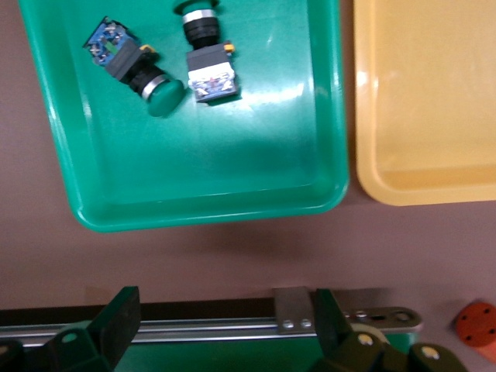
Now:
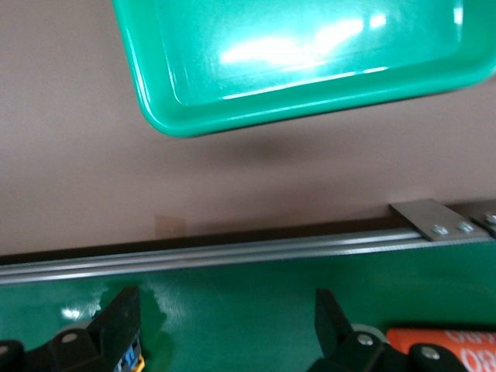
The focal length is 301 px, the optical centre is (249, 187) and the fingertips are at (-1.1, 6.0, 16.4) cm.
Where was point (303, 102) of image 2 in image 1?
[194, 216]
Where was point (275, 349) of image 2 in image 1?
out of view
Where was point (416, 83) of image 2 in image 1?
[278, 209]
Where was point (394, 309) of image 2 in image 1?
out of view
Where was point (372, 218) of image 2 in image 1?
[261, 298]
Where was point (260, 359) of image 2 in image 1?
out of view
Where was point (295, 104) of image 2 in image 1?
[189, 216]
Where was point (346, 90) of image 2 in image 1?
[229, 208]
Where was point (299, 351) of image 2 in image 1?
out of view
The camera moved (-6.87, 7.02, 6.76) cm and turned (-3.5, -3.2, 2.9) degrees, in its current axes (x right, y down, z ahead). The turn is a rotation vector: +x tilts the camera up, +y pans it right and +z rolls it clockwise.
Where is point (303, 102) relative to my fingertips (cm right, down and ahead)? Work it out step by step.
In image 1: (194, 216)
Lens distortion: small
Corrected for the turn = (194, 216) rotated by (3.5, 3.2, -2.9) degrees = (212, 200)
Shift in y = 200 - 102 = 98 px
Pixels from centre = 200 - 187 = 13 px
Depth = (focal length * move down - pixels from centre * move ahead) / shift = (301 * 7.02 - 13 * 6.76) / 98 = (2113.02 - 87.88) / 98 = 2025.14 / 98 = 20.7 cm
Right of the camera = (x - centre x) * depth / focal length = (303 - 249) * 20.7 / 301 = 3.7 cm
Down from the camera = (y - centre y) * depth / focal length = (102 - 187) * 20.7 / 301 = -5.8 cm
Offset = (right, down, depth) - fingertips = (3.7, -5.8, 20.7) - (-1.1, 6.0, 16.4) = (4.8, -11.8, 4.3) cm
Between the fingers? no
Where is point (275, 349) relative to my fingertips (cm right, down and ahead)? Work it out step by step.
In image 1: out of view, so can't triangulate
Depth: about 21.2 cm
Right of the camera = (x - centre x) * depth / focal length = (275 - 249) * 21.2 / 301 = 1.8 cm
Down from the camera = (y - centre y) * depth / focal length = (349 - 187) * 21.2 / 301 = 11.4 cm
Offset = (right, down, depth) - fingertips = (1.8, 11.4, 21.2) - (-1.1, 6.0, 16.4) = (2.9, 5.4, 4.8) cm
Between the fingers? no
